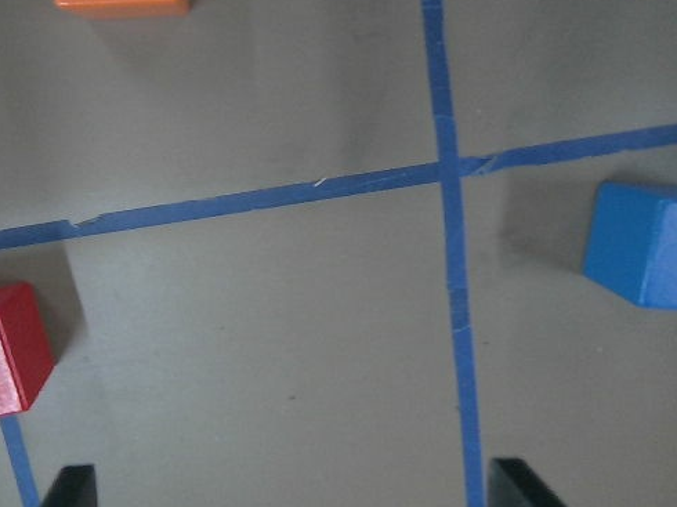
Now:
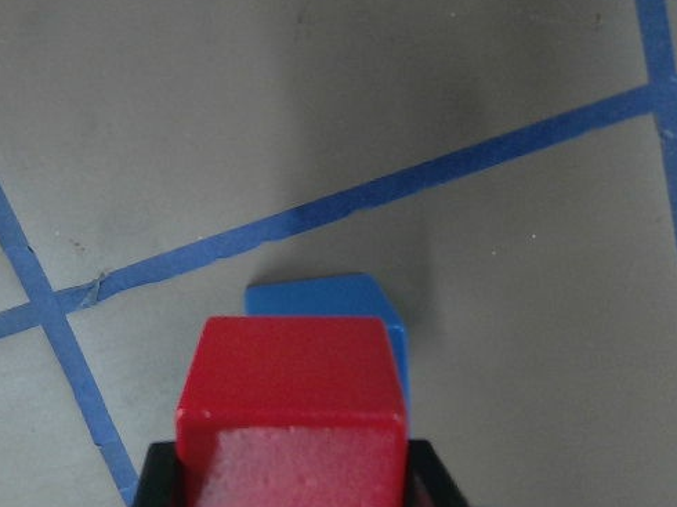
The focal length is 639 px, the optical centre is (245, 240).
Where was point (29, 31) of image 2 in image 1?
out of view
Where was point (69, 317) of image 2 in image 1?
[463, 179]
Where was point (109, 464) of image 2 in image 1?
[451, 306]
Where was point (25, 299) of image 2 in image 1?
[436, 158]
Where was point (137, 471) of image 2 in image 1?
[471, 318]
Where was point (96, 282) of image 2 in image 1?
[492, 156]
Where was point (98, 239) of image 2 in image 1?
[505, 122]
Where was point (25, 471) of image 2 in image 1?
[385, 300]
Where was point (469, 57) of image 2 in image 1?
out of view
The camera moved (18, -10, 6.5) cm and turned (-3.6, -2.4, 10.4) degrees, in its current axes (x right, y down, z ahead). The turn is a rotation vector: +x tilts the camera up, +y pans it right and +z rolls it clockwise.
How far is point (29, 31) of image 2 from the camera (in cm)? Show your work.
In image 1: out of view, so can't triangulate
Depth by eye ≈ 21.5 cm
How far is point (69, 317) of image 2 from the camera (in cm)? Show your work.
In image 1: (463, 179)
Lens distortion: small
Without the rotation = (463, 179) rotated by (3.6, 2.4, -10.4) degrees = (477, 95)
Shift in x = 477 - 69 = 408 px
Pixels from centre = 477 - 245 = 232 px
Depth = (focal length · move right - pixels from centre · move ahead) / shift = (639 · 18 - 232 · 6.5) / 408 = (11502 - 1508) / 408 = 9994 / 408 = 24.5 cm
